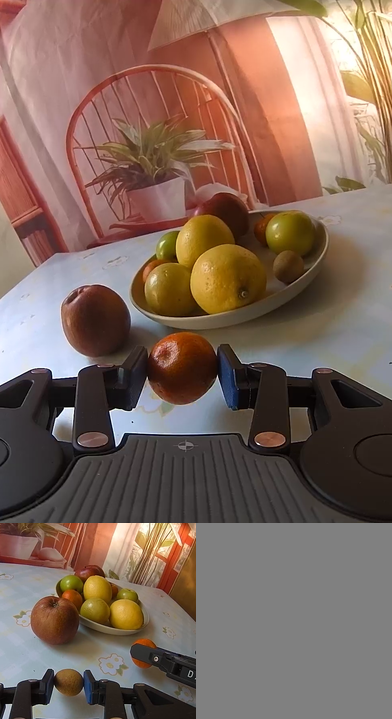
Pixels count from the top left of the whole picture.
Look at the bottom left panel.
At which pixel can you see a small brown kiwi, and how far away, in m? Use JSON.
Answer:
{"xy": [69, 682], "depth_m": 0.129}

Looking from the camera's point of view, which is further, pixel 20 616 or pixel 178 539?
pixel 178 539

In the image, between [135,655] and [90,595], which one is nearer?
[135,655]

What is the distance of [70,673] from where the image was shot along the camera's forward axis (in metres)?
0.134

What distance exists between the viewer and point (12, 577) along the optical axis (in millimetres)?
331

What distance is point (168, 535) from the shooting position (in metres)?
0.585

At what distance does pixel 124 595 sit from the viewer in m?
0.346

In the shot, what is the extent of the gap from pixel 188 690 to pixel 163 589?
0.604 metres

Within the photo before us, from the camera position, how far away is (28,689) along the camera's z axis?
0.270ft

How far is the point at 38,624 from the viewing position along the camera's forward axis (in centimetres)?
19.3

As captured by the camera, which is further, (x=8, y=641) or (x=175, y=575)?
(x=175, y=575)

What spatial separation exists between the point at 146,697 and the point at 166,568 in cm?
73.1

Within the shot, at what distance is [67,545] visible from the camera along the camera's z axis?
1.719 ft

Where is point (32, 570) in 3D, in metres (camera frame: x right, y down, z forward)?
(-0.166, -0.134, 0.394)

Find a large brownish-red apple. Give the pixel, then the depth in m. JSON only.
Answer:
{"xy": [54, 620], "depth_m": 0.190}

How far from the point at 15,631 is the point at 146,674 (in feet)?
0.671

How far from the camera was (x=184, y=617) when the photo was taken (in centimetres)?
49.4

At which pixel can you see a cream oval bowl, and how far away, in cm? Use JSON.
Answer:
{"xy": [115, 630], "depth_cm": 25.3}

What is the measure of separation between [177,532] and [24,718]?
785 mm

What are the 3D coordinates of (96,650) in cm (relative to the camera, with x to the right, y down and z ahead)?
(-0.2, 4.2, 23.9)
